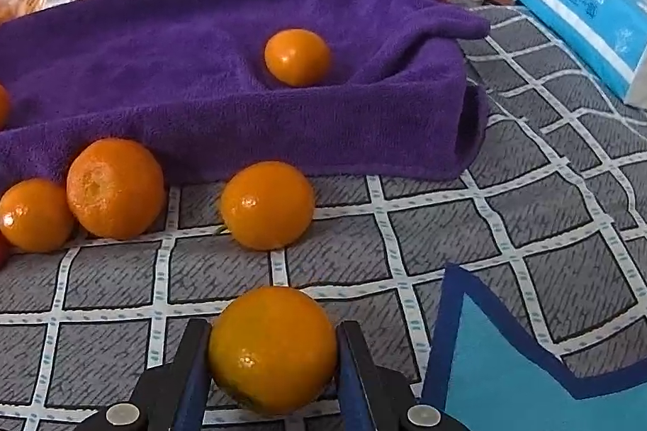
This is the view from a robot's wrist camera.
In image coordinates where x increases rightward, what sign, negative or positive, does the horizontal displacement from the round orange citrus fruit at pixel (266, 204) to the blue tissue pack have?
Answer: positive
Turning the photo upside down by spinning it 180 degrees, on which side would the blue tissue pack appear, left or right?
Answer: left
Using top-left origin pixel coordinates, which of the blue tissue pack or the round orange citrus fruit at pixel (266, 204) has the minimum vertical coordinate?
Answer: the blue tissue pack
